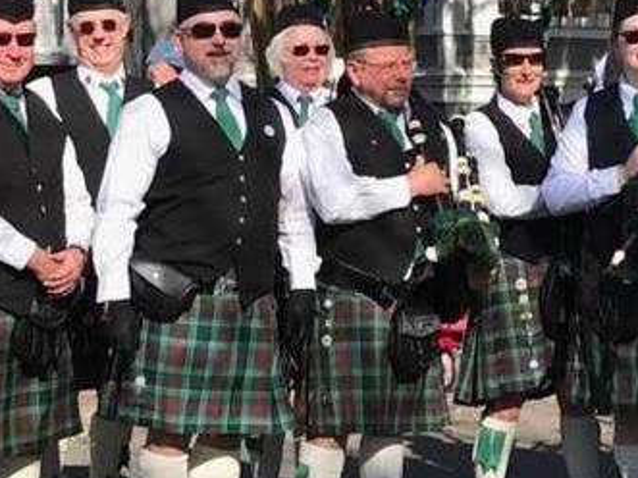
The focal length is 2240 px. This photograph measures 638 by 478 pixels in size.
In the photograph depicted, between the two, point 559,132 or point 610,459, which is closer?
point 559,132

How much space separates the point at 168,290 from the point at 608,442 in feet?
13.6

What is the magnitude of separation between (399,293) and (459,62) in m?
10.1

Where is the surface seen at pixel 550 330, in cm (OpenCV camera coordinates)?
(81, 32, 780)

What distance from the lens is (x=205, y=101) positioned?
708 cm

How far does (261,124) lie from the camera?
282 inches

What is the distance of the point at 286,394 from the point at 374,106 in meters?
0.98

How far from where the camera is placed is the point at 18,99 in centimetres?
714

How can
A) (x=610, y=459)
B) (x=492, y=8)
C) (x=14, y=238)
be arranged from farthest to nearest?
(x=492, y=8) > (x=610, y=459) > (x=14, y=238)

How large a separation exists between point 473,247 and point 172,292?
0.97 meters

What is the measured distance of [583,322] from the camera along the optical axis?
7.54 metres

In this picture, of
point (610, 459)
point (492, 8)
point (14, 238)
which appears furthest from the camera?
point (492, 8)

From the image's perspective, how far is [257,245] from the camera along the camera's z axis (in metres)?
7.07

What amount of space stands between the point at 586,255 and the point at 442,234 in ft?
2.01

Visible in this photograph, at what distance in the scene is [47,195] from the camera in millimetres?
7063

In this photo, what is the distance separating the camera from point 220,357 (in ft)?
23.1

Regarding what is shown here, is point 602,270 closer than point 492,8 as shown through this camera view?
Yes

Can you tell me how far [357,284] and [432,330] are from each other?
0.29m

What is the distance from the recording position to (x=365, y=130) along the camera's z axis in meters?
7.22

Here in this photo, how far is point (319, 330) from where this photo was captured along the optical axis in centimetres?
729

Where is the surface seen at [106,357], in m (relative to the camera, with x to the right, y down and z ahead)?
(-0.70, 0.39, 7.46)

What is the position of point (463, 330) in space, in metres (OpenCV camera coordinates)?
(0.52, 0.33, 8.09)
